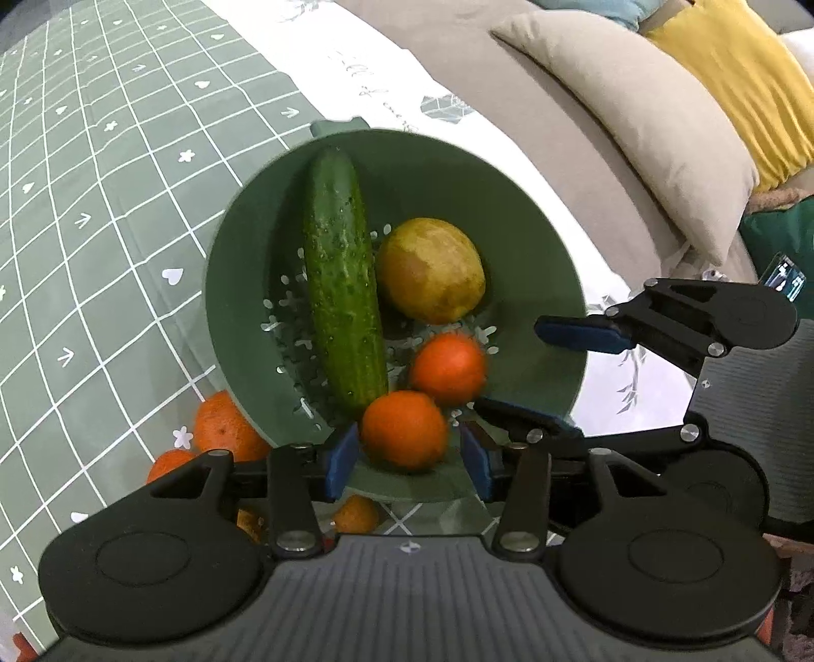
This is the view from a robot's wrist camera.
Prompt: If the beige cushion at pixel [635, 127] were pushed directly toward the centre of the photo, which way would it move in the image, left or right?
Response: left

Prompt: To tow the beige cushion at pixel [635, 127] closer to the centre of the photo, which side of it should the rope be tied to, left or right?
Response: left

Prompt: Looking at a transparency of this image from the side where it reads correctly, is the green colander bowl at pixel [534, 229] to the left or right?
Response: right

